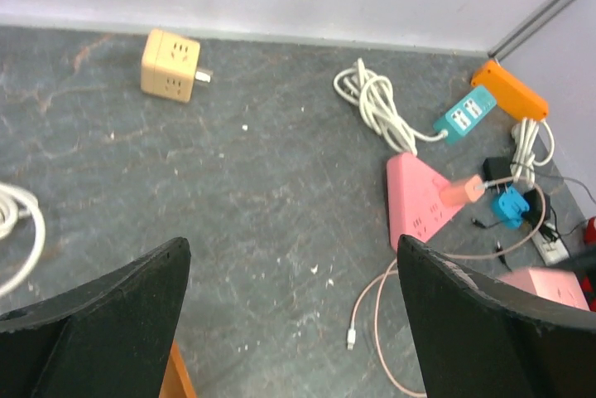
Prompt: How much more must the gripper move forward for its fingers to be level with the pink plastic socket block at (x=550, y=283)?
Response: 65 millimetres

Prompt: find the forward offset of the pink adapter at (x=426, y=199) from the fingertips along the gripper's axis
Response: 231 millimetres

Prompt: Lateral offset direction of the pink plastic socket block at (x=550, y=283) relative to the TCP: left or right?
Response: Right

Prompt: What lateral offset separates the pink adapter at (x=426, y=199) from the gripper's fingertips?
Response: Right: 181 millimetres

